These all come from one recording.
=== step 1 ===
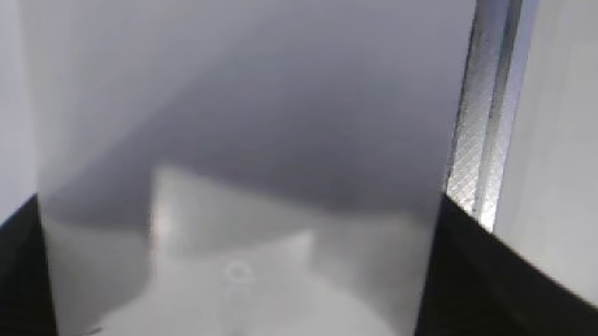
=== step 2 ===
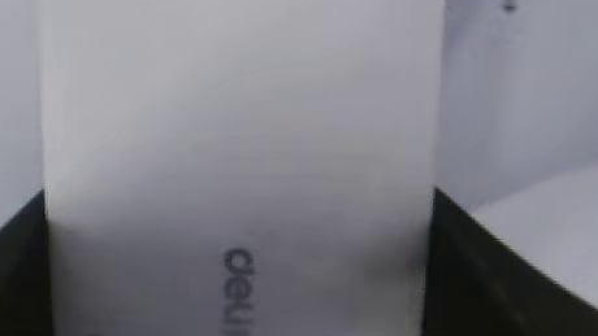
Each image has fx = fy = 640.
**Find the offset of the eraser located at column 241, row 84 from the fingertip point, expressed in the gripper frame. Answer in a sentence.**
The eraser located at column 241, row 84 is 0.0 inches right, 1.4 inches up and 0.7 inches back.

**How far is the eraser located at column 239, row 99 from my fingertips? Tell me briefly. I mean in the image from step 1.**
Close to 1.3 inches.

